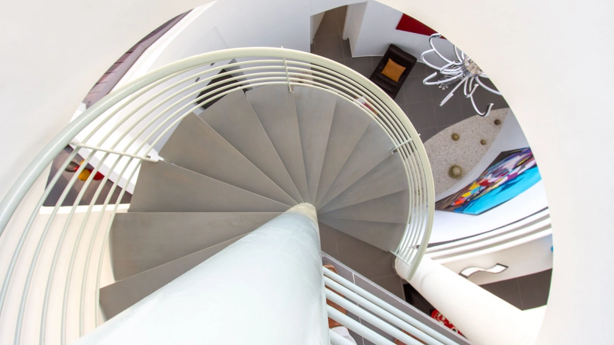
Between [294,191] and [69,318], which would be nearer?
[69,318]

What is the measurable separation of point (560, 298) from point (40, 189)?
134 inches

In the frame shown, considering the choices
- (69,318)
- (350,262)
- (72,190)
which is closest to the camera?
(69,318)

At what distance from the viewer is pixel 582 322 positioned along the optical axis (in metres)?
2.32

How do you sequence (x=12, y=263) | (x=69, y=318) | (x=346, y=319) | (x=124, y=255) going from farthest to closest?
(x=124, y=255)
(x=69, y=318)
(x=12, y=263)
(x=346, y=319)

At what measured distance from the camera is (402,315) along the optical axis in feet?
4.76

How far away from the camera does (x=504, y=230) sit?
21.1ft

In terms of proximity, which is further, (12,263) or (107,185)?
(107,185)

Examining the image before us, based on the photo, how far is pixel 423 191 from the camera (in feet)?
14.7

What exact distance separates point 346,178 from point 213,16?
2.96 m

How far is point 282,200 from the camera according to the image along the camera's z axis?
4.11m

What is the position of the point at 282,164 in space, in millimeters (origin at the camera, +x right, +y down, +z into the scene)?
(-261, -76, 4142)

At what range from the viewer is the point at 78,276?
2.69 m

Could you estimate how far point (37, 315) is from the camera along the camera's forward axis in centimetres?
212

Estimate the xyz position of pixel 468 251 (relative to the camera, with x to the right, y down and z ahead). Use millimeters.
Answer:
(2760, 1364, 6503)

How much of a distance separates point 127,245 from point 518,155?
7004 mm

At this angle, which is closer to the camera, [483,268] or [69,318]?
[69,318]

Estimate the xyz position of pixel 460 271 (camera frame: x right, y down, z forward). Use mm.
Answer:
(2675, 1734, 6616)

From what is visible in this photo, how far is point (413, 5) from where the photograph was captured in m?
3.06

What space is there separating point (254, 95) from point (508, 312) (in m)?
3.25

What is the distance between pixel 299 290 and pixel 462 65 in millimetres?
5498

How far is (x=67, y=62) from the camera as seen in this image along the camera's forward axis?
6.93 feet

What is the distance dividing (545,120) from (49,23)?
9.58 feet
